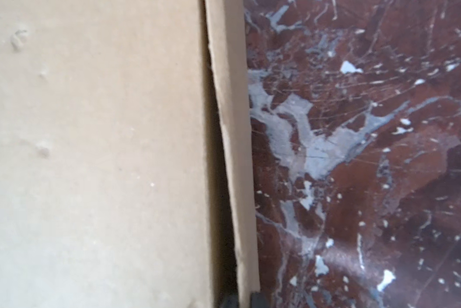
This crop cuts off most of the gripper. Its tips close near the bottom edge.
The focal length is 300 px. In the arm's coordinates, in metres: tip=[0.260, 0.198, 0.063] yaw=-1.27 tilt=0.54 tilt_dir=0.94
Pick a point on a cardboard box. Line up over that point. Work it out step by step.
Cardboard box: pixel (43, 130)
Where the gripper would land: (281, 242)
Gap right in the image ~ -0.061 m
Gap up in the image ~ 0.052 m
Image right, in the arm's axes = (cos(yaw), sin(yaw)) = (cos(-1.27), sin(-1.27)) = (0.296, -0.955)
Image up, in the arm's axes = (-sin(yaw), cos(yaw)) = (0.955, 0.296)
Move = gap right * image right + gap up * image up = -0.061 * (0.296, -0.955) + 0.052 * (0.955, 0.296) = (0.032, 0.074) m
New position = tip + move = (0.260, 0.198) + (0.032, 0.074) = (0.292, 0.272) m
Distance to move = sqrt(0.032**2 + 0.074**2) = 0.081 m
Lined up before the move (within 0.02 m)? 0.081 >= 0.02, so no
